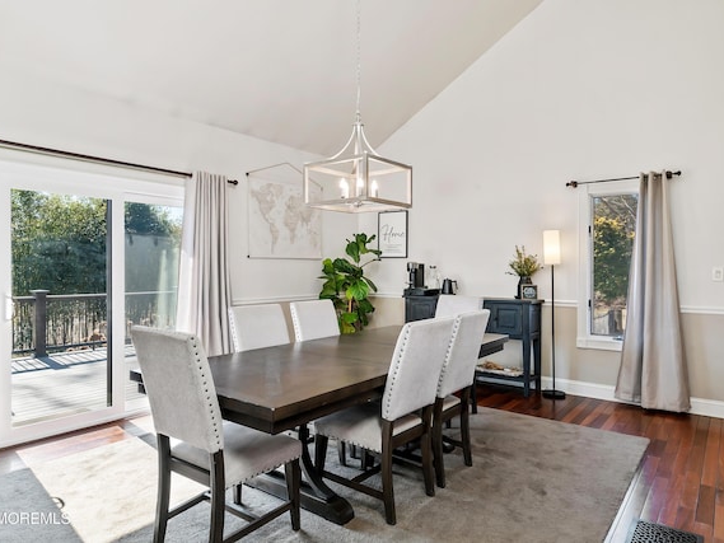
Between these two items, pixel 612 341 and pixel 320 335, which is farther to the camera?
pixel 612 341

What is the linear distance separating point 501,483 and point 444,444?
0.60 meters

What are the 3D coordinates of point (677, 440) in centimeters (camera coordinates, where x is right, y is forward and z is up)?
(239, 373, -128)

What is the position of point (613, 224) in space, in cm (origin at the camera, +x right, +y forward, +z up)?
(249, 486, 47)

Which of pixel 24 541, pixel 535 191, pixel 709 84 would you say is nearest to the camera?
pixel 24 541

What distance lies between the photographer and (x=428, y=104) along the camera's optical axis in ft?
19.5

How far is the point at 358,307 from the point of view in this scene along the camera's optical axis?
602 centimetres

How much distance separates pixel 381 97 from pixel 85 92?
2.96 m

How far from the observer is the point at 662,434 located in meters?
3.88

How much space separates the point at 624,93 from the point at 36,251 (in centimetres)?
536

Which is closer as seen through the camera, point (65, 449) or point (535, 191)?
point (65, 449)

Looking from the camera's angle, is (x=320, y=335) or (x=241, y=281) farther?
(x=241, y=281)

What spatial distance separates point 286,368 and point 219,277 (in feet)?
7.55

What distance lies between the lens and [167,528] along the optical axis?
2.41m

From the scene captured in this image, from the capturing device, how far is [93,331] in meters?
4.07

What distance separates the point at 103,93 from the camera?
3.90m

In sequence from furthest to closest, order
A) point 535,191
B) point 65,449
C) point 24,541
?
point 535,191
point 65,449
point 24,541

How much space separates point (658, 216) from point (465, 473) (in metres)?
3.01

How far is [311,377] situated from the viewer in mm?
2419

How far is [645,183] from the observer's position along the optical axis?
4.52 metres

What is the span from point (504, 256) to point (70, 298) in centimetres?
426

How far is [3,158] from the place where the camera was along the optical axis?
344cm

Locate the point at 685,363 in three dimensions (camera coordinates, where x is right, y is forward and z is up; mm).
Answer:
(2858, 4367, -811)
